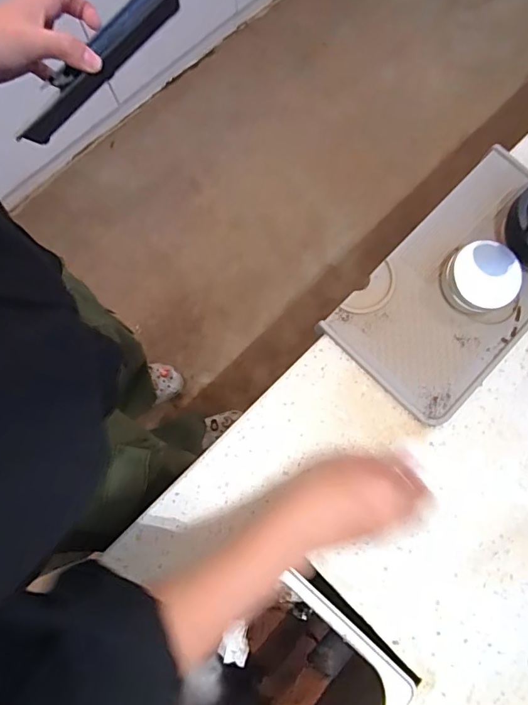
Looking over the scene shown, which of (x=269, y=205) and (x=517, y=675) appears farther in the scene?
(x=269, y=205)

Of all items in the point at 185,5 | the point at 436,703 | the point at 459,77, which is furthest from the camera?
the point at 459,77

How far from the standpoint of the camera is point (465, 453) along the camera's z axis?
1.354 feet

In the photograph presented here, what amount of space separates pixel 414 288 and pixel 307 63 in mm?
1207

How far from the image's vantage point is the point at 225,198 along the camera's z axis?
1288 mm

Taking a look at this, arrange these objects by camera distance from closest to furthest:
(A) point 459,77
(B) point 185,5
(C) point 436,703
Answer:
(C) point 436,703 → (B) point 185,5 → (A) point 459,77

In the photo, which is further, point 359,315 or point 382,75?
point 382,75

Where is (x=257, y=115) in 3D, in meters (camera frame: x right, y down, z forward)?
(-0.019, -0.673, 1.308)

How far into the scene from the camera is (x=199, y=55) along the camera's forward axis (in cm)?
132.3

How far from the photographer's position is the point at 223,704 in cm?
46.6

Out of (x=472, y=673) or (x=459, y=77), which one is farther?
(x=459, y=77)

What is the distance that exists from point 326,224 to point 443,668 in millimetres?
1096

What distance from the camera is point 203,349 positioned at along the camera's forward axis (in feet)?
4.035

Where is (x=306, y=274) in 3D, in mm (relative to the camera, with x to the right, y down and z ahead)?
(115, -212, 1257)

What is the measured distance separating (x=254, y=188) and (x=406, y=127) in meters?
0.495

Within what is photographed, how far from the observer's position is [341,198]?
4.280ft

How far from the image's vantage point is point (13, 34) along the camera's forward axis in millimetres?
336

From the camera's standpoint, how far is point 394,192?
128.6 centimetres

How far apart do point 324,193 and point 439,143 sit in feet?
1.235

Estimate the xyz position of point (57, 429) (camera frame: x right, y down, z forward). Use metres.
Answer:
(-0.111, 0.041, 0.255)

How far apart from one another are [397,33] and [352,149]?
0.443 metres

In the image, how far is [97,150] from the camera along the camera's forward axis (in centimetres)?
132.1

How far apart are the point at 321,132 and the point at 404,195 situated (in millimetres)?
302
